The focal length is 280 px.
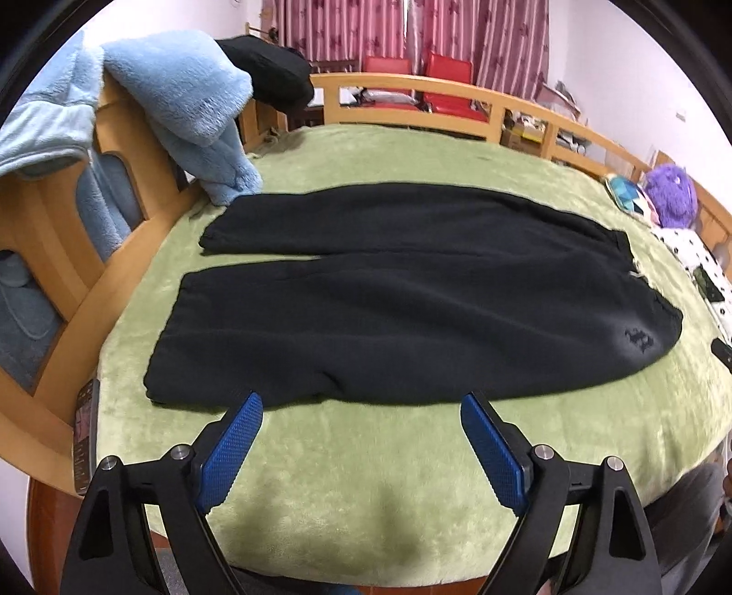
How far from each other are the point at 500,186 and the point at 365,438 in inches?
28.19

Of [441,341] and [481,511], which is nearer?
[481,511]

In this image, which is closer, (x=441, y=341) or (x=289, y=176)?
(x=441, y=341)

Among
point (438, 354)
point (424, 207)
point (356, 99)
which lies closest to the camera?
point (438, 354)

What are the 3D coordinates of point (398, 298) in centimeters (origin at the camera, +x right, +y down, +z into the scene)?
(4.3, -2.3, 32.7)

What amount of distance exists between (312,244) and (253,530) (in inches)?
14.50

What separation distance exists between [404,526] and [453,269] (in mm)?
313

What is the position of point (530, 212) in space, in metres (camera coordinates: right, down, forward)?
(0.377, -0.236, 0.517)

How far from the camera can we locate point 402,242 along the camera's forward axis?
0.418 m

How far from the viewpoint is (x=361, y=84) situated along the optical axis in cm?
78.2

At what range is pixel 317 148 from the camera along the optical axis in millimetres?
786

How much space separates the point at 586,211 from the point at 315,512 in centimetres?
99.5

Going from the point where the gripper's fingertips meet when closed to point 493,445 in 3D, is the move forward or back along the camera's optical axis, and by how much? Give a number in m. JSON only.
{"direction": "back", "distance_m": 0.051}

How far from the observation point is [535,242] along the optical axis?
457 millimetres

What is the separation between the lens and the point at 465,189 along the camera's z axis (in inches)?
20.92

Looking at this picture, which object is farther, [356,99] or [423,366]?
[356,99]

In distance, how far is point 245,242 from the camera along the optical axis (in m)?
0.405

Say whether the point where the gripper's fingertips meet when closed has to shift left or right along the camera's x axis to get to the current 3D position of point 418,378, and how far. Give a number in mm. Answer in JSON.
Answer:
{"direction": "right", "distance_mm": 55}

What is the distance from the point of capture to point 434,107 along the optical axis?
4.596 feet

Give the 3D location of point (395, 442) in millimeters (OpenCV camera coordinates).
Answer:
(29, 110, 231)

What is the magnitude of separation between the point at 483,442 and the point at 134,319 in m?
0.426

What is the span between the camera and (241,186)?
514 mm

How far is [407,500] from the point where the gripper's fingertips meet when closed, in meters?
0.138

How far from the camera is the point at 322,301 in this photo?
1.091 feet

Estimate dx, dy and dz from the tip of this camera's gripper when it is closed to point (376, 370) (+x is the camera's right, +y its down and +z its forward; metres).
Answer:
(0.014, 0.016, 0.140)

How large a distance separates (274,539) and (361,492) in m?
0.085

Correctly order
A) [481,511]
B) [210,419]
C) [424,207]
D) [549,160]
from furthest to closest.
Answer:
1. [549,160]
2. [424,207]
3. [210,419]
4. [481,511]
